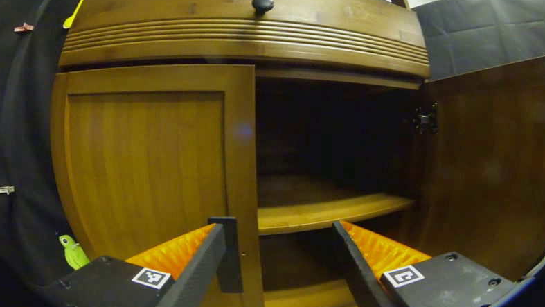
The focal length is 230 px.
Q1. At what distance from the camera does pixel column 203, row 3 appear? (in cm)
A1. around 21.0 cm

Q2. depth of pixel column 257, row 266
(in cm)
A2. around 28.0 cm

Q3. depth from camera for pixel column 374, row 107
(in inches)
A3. around 16.4 in

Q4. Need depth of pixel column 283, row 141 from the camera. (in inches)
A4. around 26.1 in

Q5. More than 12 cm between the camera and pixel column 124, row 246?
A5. yes

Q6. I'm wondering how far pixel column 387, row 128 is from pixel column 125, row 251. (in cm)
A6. around 50.4 cm

